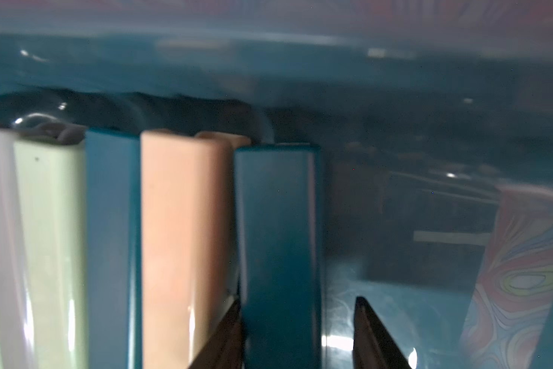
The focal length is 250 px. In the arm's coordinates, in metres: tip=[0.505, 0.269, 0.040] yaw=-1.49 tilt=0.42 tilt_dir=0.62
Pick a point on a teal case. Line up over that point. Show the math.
Teal case: at (279, 247)
Going straight down, the gripper lands at: (304, 312)
Offset right in the image: about -0.007 m
Offset up in the image: about 0.028 m
Image right, in the arm's axes = (cos(yaw), sin(yaw)) = (cos(-1.49), sin(-1.49)) = (0.081, -0.997)
Image up, in the arm's axes = (-sin(yaw), cos(yaw)) = (0.997, 0.081)
Move = offset right * image right + offset up * image up = -0.007 * (0.081, -0.997) + 0.028 * (0.997, 0.081) = (0.027, 0.009) m
Goal = tip + move = (0.505, 0.269) + (0.027, 0.009) = (0.532, 0.278) m
Distance to move = sqrt(0.027^2 + 0.009^2) = 0.028 m
Lined up already (within 0.02 m)? 0.028 >= 0.02, so no
